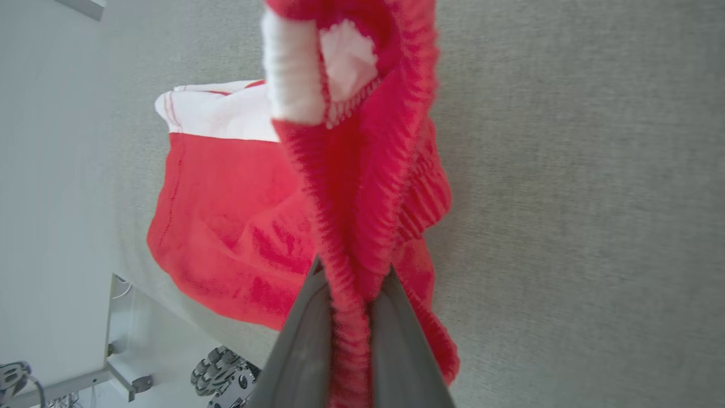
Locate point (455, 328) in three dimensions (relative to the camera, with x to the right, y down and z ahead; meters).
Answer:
(0.050, 0.065, 0.141)

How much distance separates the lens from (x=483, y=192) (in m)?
0.130

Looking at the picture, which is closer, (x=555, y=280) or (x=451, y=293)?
(x=555, y=280)

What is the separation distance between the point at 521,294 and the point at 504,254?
1.9cm

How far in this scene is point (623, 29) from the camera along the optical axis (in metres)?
0.105

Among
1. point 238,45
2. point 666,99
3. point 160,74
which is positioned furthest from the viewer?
point 160,74

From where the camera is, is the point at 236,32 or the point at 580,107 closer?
the point at 580,107

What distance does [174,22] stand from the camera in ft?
0.958

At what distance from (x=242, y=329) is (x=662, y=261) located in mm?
256

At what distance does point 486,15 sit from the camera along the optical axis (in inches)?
5.14

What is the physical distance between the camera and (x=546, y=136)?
11.7 cm

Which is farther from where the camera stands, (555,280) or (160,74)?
(160,74)

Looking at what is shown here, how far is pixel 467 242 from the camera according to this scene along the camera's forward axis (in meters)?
0.135

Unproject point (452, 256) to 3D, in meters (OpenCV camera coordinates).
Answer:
(0.047, 0.027, 0.139)

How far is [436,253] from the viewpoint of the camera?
14.3cm

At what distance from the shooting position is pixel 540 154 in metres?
0.119

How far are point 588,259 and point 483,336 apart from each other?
59mm

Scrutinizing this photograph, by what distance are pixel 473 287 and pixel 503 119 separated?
0.081m

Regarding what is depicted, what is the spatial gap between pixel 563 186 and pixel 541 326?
6.3 cm

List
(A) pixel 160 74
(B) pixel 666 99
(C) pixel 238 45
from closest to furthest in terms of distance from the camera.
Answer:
(B) pixel 666 99 → (C) pixel 238 45 → (A) pixel 160 74

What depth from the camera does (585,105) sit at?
11.0cm

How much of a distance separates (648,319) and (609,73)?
0.324 ft

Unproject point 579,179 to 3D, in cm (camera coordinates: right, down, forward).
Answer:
(9.1, -0.9, 11.2)
